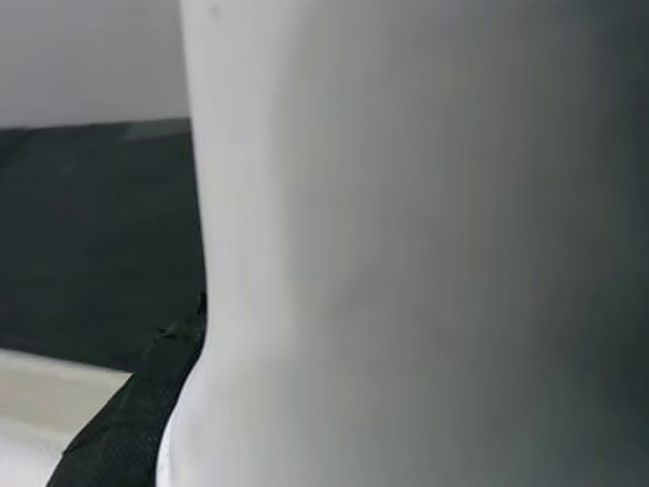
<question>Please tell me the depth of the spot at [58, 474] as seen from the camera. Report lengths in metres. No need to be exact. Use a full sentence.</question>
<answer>Relative to the camera, the spot at [58, 474] sits at a depth of 0.07 metres.</answer>
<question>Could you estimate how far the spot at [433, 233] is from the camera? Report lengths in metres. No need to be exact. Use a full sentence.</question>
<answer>The z-distance from the camera to the spot at [433, 233] is 0.06 metres.</answer>
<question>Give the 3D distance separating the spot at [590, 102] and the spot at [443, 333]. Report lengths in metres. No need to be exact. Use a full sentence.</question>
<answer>In the real scene, the spot at [590, 102] and the spot at [443, 333] are separated by 0.03 metres, point to point.</answer>
